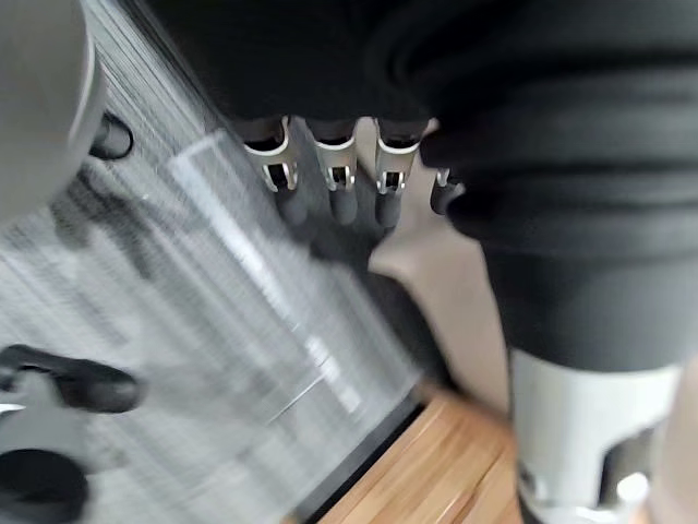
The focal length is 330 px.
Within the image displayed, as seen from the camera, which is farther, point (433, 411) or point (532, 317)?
point (433, 411)

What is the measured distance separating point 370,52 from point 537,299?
0.053 meters

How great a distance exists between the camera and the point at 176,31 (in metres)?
0.064

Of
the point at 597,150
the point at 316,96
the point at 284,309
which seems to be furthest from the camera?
the point at 284,309

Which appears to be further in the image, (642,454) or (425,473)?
(425,473)

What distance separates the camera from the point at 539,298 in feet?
0.197

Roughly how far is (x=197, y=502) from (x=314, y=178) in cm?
64.4

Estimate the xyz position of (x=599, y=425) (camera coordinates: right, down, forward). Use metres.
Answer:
(0.044, 0.028, 0.061)

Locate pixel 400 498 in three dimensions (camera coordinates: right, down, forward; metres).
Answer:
(0.073, 0.386, 0.567)

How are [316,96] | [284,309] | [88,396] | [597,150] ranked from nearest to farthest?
[597,150]
[316,96]
[88,396]
[284,309]

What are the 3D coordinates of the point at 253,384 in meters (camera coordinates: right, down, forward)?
(-0.199, 0.213, 0.628)

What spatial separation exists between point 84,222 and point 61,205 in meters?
0.035

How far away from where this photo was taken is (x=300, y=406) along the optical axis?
0.679 metres

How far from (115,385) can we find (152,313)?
0.381 ft

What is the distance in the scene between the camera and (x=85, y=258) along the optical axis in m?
0.502

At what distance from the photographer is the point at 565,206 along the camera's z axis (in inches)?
2.02

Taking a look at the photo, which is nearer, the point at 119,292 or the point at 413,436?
the point at 119,292

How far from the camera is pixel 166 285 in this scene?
1.806 ft

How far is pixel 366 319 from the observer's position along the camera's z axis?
2.360 feet

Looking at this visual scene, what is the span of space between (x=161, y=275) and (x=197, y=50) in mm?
563

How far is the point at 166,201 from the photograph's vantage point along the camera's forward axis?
544mm

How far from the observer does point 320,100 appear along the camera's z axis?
75mm
